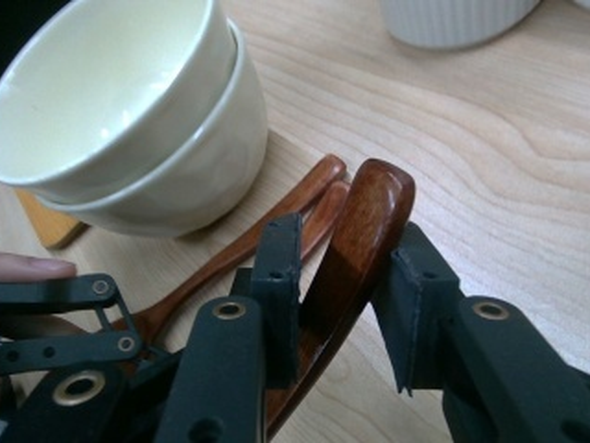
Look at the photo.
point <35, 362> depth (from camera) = 13.0 centimeters
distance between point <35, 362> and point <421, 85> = 20.3 centimeters
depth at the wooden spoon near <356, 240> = 8.6 centimeters
